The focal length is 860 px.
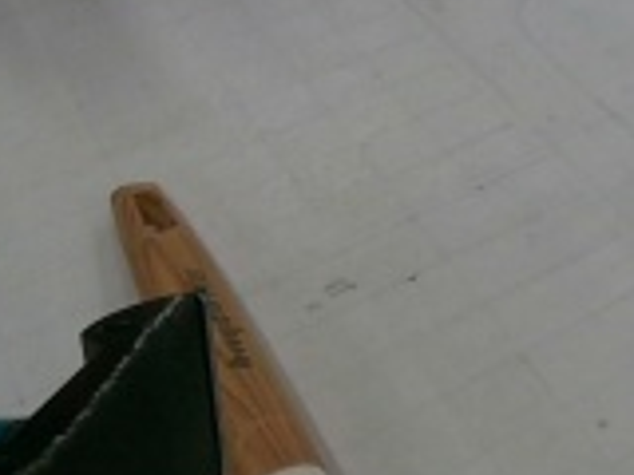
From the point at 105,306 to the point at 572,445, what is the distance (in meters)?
0.137

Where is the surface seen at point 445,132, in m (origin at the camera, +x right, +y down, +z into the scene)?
(0.044, -0.035, 0.287)

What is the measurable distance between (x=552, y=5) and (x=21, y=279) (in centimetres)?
21.0

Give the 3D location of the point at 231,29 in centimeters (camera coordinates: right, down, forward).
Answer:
(-3.0, -7.8, 34.0)

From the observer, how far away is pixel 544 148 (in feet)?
0.903

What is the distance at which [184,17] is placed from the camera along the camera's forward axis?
34.9 cm

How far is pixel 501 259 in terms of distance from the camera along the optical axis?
24.7 cm

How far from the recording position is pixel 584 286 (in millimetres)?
236

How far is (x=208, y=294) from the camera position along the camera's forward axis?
22.9 cm

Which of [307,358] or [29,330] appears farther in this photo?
[29,330]

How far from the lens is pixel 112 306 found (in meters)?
0.258

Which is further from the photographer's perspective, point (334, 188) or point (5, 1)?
point (5, 1)

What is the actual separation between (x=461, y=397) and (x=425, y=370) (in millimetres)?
13

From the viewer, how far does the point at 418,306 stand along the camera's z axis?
240 millimetres

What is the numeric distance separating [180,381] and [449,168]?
19.3 centimetres

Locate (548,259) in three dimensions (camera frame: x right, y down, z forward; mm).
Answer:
(68, 6, 244)

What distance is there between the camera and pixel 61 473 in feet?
0.236

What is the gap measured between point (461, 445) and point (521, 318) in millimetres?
42

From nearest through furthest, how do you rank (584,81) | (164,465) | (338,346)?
(164,465)
(338,346)
(584,81)

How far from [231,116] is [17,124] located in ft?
0.241

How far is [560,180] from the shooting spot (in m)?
0.264

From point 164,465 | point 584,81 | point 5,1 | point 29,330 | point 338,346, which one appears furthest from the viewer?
point 5,1
